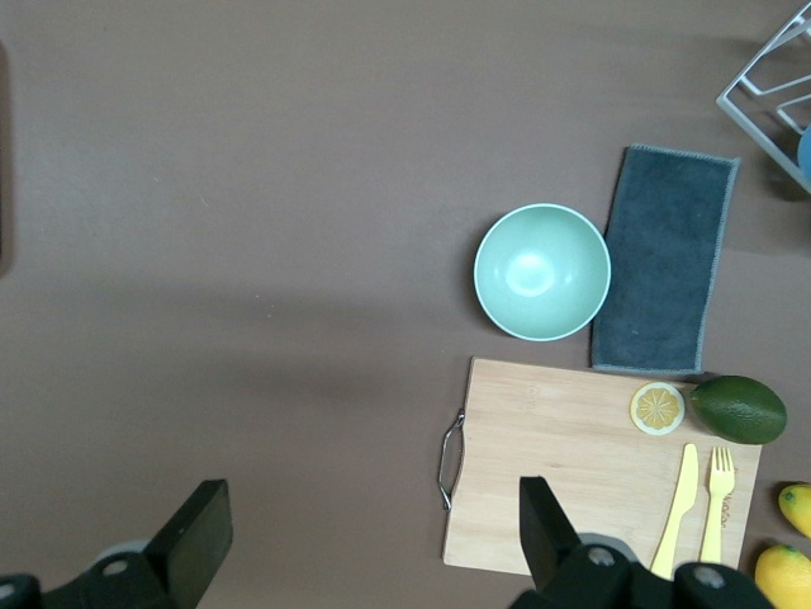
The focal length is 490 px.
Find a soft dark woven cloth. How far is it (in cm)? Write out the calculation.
Position in the image: (672, 199)
Edges: (641, 372), (680, 151)
Size in pixels = √((680 − 641)² + (372 − 151)²) = 224 px
Physical size ≈ 23.7 cm
Depth = focal length × physical size / size in pixels = 490 × 23.7 / 224 = 51.8 cm
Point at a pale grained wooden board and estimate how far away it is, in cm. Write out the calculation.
Position in the image: (553, 424)
Edges: (463, 461), (750, 497)
Size in pixels = √((750 − 463)² + (497 − 461)²) = 289 px
Physical size ≈ 32.2 cm
Depth = focal length × physical size / size in pixels = 490 × 32.2 / 289 = 54.6 cm
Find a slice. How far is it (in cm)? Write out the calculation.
Position in the image: (657, 402)
Edges: (630, 408), (684, 408)
Size in pixels = 684 − 630 = 54 px
Physical size ≈ 5.9 cm
Depth = focal length × physical size / size in pixels = 490 × 5.9 / 54 = 53.5 cm
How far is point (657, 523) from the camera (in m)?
0.540
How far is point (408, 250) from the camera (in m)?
0.523
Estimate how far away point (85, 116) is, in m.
0.511
